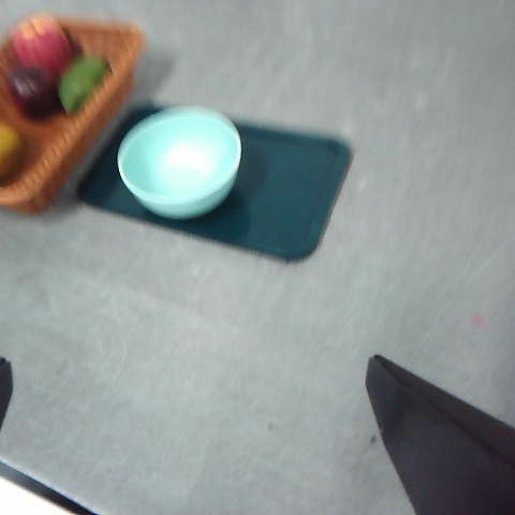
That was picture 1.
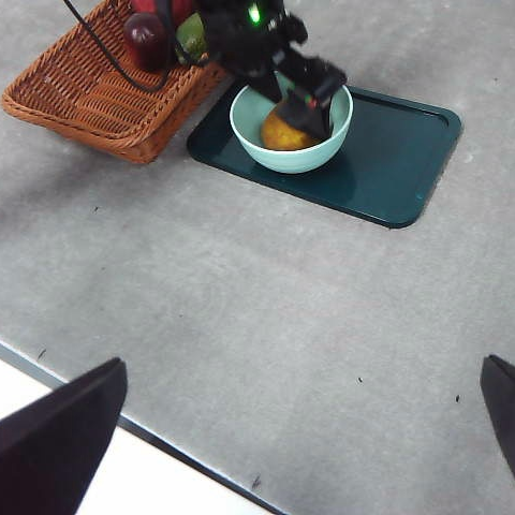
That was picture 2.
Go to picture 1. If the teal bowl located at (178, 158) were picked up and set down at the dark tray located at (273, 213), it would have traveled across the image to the right.
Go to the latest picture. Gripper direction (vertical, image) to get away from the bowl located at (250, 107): down.
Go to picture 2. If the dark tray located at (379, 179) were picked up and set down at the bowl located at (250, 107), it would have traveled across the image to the left.
